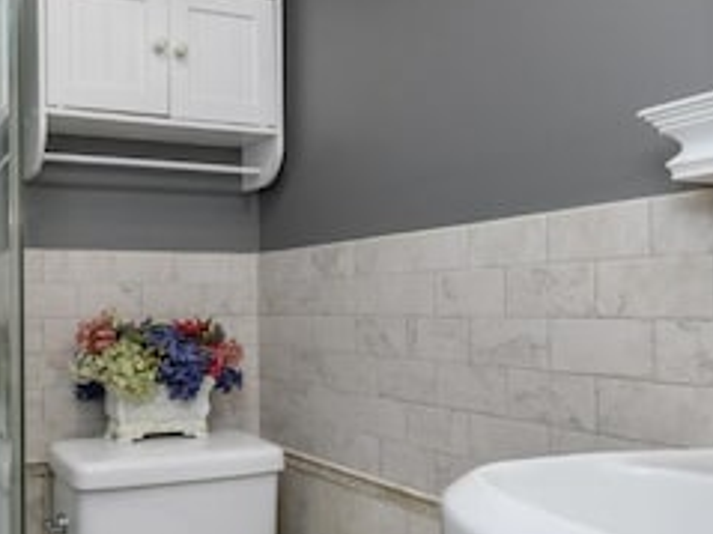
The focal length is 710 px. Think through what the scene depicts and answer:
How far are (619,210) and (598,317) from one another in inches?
5.8

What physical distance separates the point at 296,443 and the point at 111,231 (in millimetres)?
656

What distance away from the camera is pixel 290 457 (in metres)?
1.62

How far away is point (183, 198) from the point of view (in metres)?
1.72

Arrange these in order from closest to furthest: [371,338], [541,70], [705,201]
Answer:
[705,201], [541,70], [371,338]

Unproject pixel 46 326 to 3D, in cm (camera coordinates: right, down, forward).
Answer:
(-71, 14, 149)

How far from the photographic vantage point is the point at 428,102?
1.37 metres

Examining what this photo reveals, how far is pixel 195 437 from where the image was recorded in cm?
153

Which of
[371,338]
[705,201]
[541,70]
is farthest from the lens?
[371,338]

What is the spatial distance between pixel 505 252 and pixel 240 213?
2.64 ft

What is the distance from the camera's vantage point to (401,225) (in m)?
1.41

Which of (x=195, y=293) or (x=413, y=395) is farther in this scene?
(x=195, y=293)

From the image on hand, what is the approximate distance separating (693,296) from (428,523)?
22.5 inches

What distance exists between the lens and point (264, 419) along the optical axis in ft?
5.73

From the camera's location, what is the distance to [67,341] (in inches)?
59.5

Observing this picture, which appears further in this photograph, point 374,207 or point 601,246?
point 374,207

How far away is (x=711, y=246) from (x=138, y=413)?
1.06 m

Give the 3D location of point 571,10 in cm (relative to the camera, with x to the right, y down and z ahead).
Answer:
(28, -36, 114)

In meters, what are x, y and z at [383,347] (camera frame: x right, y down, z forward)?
(0.03, 0.16, 1.42)

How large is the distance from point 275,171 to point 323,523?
0.81 m

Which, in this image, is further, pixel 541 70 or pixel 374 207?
pixel 374 207

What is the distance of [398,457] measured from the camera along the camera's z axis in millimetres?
1358

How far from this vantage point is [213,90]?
1624 millimetres
